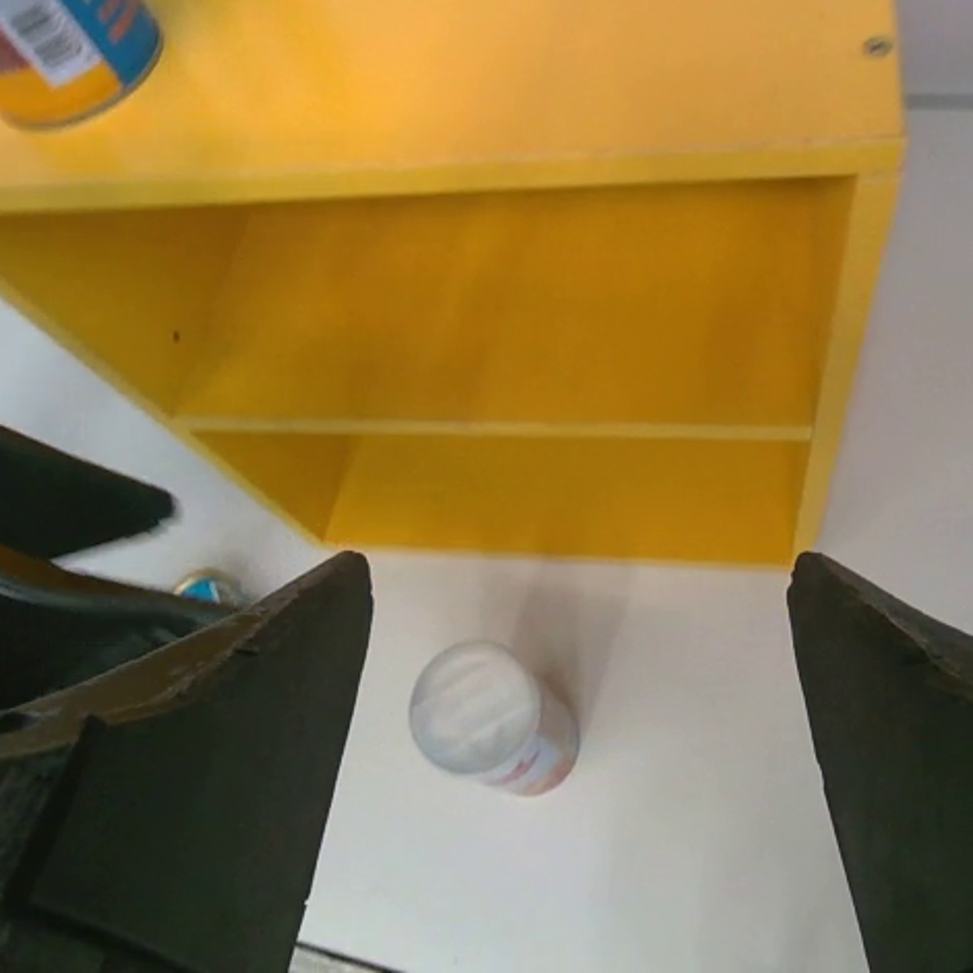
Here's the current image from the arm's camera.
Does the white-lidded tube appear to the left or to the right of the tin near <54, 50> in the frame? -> right
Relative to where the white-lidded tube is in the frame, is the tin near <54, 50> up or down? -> up
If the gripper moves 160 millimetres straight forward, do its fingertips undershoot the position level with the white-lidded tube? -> No.
